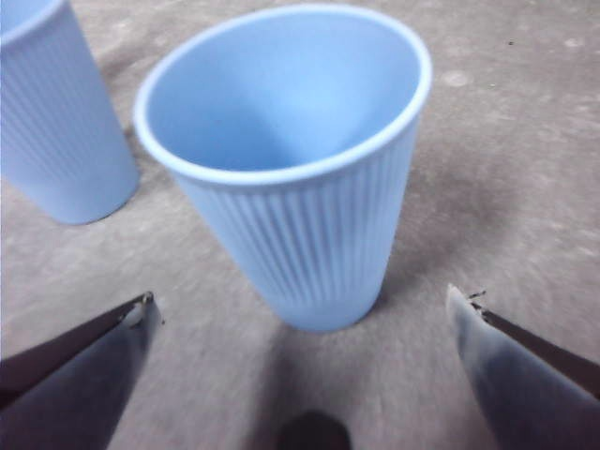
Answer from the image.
If I'm looking through this camera, how far away is the cup at (290,178)?
A. 3.8 inches
B. 2.5 inches
Answer:
A
Guess how far the point at (509,254) is from the lens.
A. 13.0 inches
B. 21.9 inches
C. 7.7 inches
Answer:
C
Let me know the depth of the point at (227,360).
A. 15.1 inches
B. 7.1 inches
C. 32.1 inches
D. 3.4 inches
Answer:
B
Say how far the cup at (290,178) is from the point at (227,360).
A. 4.4 inches
B. 2.2 inches
C. 1.1 inches
D. 9.0 inches
Answer:
A
Check if the point at (140,68) is closer to camera than the point at (342,139).
A. No
B. Yes
Answer:
A
How far is the point at (342,139) from the point at (311,292)?
A. 2.5 inches
B. 1.3 inches
Answer:
A
Would you say the point at (311,292) lies more than 8 inches from where the camera is?
A. No
B. Yes
Answer:
A
